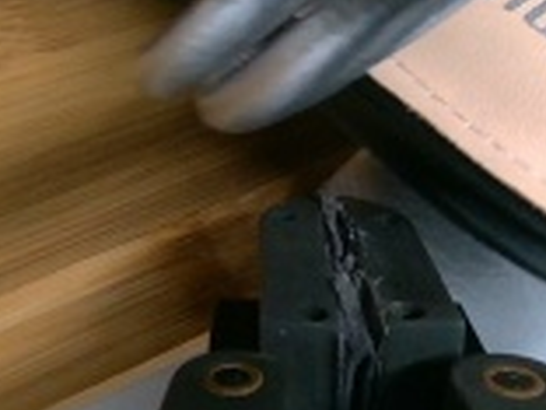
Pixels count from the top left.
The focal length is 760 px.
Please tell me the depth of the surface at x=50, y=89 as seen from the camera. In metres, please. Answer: 0.143 metres
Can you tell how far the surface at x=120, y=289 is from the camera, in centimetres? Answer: 12.4 centimetres
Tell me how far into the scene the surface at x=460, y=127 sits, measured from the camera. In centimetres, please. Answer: 8.7 centimetres
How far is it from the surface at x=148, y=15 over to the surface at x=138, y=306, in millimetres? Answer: 63 millimetres
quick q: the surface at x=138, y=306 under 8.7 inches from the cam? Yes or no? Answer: yes
